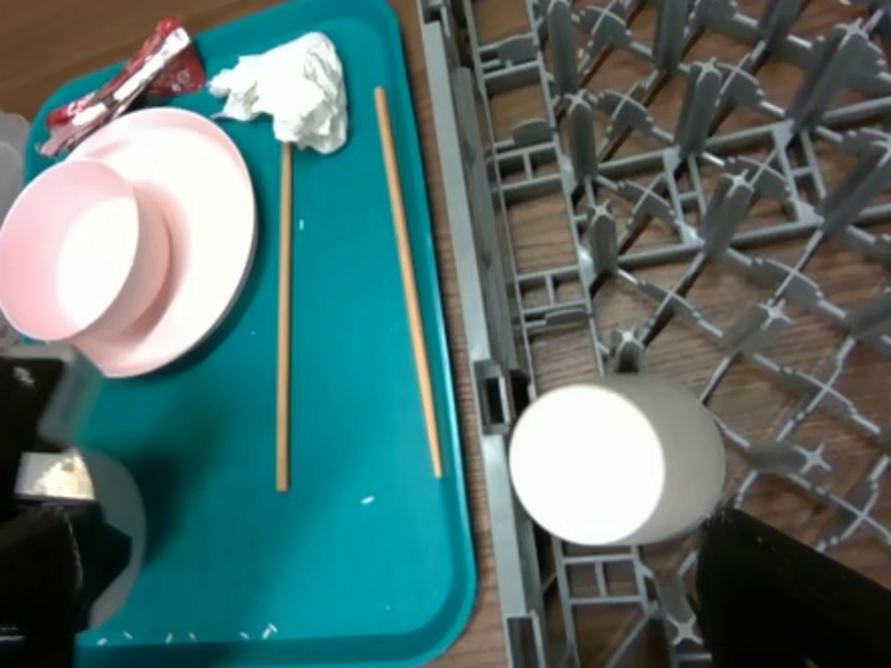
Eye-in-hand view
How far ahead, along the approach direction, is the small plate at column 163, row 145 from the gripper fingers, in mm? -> Approx. 376 mm.
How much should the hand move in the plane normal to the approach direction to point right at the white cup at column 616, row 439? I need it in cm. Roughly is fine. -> 8 cm to the right, then 7 cm down.
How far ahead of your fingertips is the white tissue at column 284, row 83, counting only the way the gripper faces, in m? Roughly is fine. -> Approx. 0.35 m.
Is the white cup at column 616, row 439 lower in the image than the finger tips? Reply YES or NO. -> NO.
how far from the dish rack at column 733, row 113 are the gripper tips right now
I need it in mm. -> Approx. 333 mm.
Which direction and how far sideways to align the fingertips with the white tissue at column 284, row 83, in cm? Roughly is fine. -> 6 cm to the left.
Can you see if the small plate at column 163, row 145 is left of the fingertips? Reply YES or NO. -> YES.
